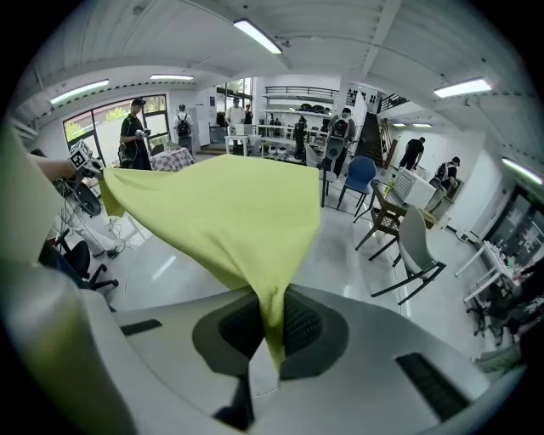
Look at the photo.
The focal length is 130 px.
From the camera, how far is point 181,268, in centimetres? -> 141.4 cm
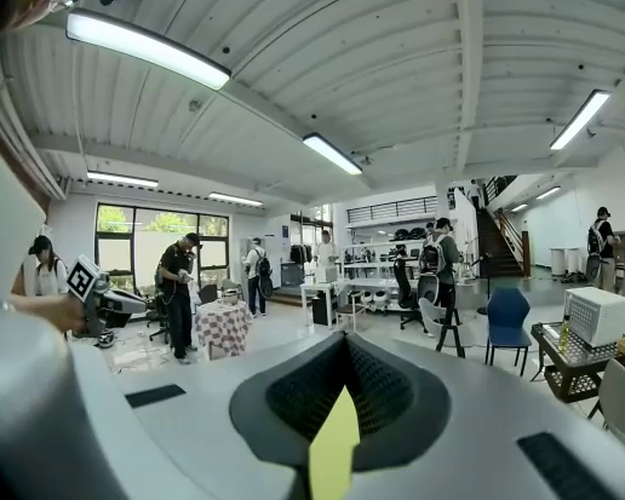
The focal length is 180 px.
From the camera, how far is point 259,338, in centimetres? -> 383.0 cm
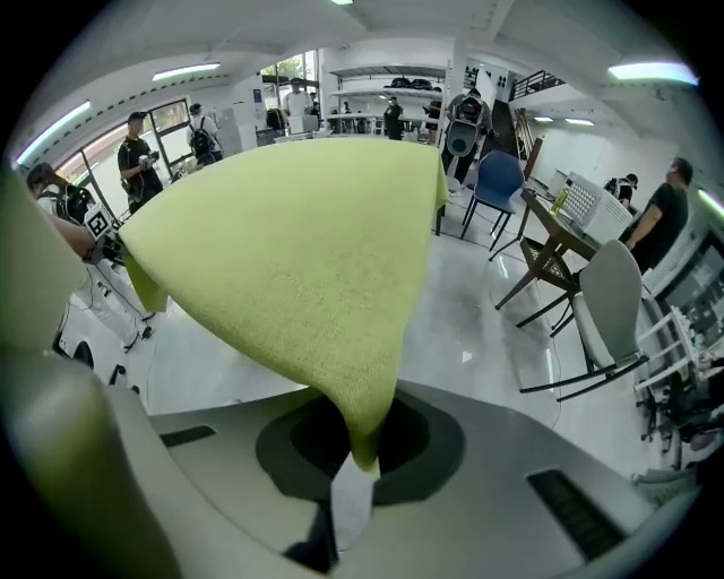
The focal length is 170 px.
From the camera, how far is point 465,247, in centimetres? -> 184.0 cm
